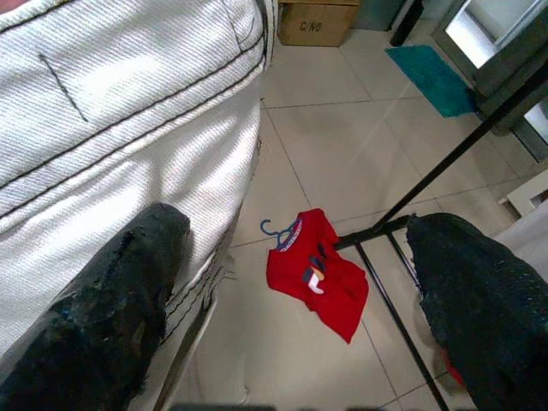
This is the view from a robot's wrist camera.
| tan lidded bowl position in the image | no tan lidded bowl in view |
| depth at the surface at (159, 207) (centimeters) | 9.7 |
